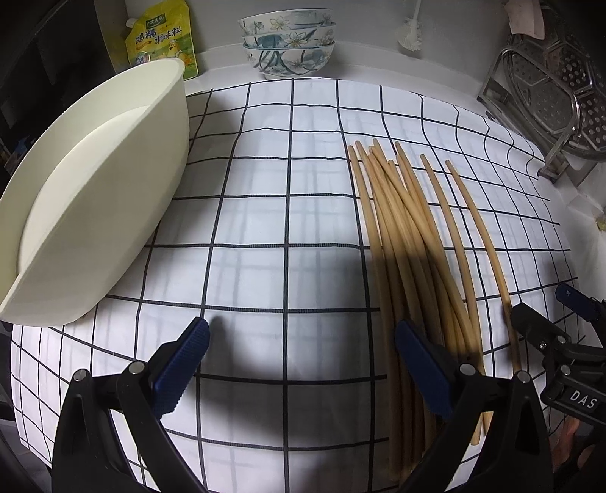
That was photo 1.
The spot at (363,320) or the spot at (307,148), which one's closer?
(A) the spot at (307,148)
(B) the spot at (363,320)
B
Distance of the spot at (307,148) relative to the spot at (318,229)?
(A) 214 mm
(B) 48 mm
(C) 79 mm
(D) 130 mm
C
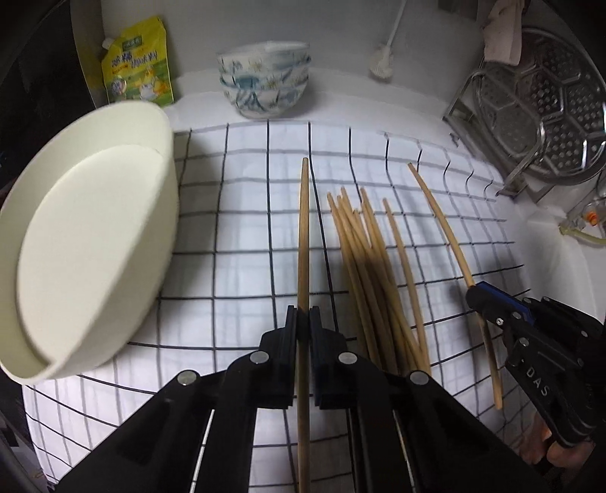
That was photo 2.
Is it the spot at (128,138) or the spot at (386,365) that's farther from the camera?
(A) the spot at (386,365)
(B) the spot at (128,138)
B
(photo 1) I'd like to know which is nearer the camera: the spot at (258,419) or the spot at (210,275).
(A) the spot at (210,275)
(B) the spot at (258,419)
B
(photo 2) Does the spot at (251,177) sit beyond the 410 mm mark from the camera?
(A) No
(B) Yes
A
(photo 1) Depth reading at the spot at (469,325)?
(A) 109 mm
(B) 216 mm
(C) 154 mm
A
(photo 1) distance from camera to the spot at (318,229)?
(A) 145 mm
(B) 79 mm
A
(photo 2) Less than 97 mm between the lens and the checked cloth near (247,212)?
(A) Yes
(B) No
B
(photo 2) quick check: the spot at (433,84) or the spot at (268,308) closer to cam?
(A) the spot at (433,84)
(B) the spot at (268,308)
B
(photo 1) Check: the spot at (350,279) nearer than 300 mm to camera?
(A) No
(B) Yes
B
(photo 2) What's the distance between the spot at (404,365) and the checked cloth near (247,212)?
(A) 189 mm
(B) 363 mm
A
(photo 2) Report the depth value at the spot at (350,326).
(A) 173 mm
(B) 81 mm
A
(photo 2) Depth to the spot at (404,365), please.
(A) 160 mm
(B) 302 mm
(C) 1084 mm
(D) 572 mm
A
